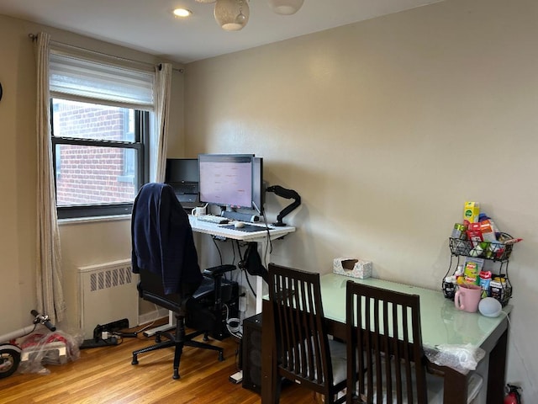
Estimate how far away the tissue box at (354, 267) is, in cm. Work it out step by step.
Edges: (332, 264), (372, 271)
True size ≈ 26.0 cm
Apparent size = √((372 − 332)² + (271 − 264)²) = 41 px
Focal length ≈ 410 px
Depth = focal length × true size / apparent size = 410 × 26.0 / 41 = 260.0 cm
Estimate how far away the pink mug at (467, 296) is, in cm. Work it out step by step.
Edges: (467, 284), (467, 312)
True size ≈ 13.7 cm
Apparent size = 312 − 284 = 28 px
Depth = focal length × true size / apparent size = 410 × 13.7 / 28 = 200.6 cm
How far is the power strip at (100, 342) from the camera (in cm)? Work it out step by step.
Edges: (80, 344), (120, 340)
True size ≈ 30.0 cm
Apparent size = √((120 − 80)² + (344 − 340)²) = 40 px
Depth = focal length × true size / apparent size = 410 × 30.0 / 40 = 307.5 cm
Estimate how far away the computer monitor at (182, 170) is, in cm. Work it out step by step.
Edges: (165, 170), (198, 170)
True size ≈ 28.8 cm
Apparent size = 198 − 165 = 33 px
Depth = focal length × true size / apparent size = 410 × 28.8 / 33 = 357.8 cm
